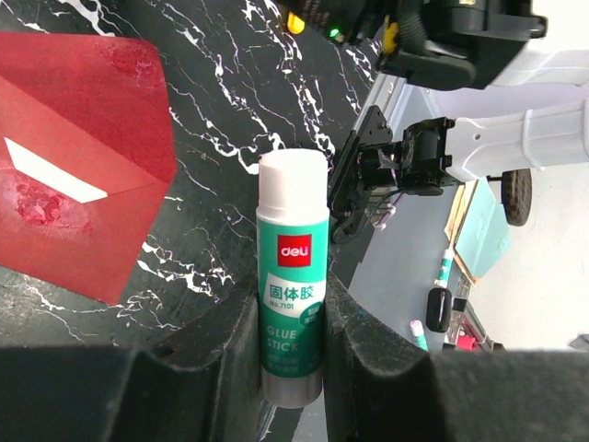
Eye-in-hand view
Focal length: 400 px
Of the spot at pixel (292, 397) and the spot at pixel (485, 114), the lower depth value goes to the spot at pixel (292, 397).
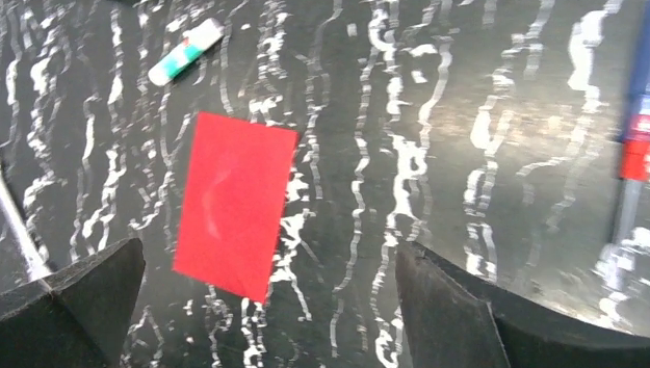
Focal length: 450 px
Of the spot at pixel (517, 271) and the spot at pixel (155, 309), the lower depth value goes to the spot at pixel (517, 271).
